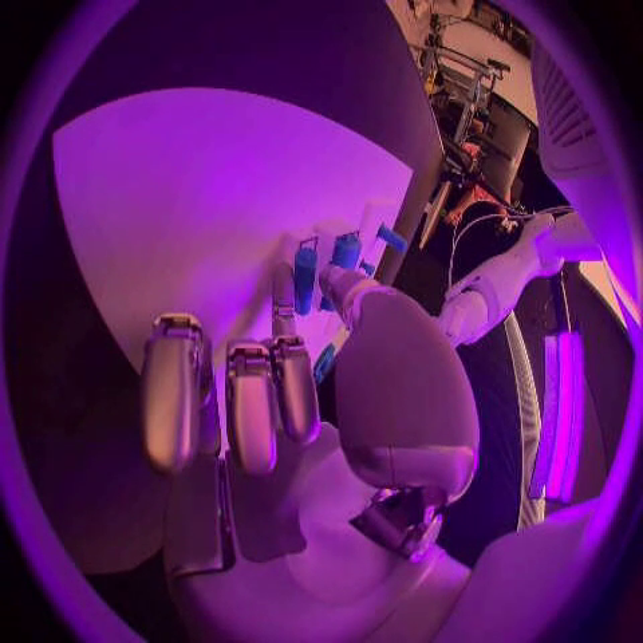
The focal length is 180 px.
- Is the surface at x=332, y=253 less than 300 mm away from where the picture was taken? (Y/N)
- Y.
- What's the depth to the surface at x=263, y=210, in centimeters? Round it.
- 9 cm or so.
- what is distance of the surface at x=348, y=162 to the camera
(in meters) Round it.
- Approximately 0.13 m.
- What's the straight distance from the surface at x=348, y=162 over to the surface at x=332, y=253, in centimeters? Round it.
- Just about 6 cm.
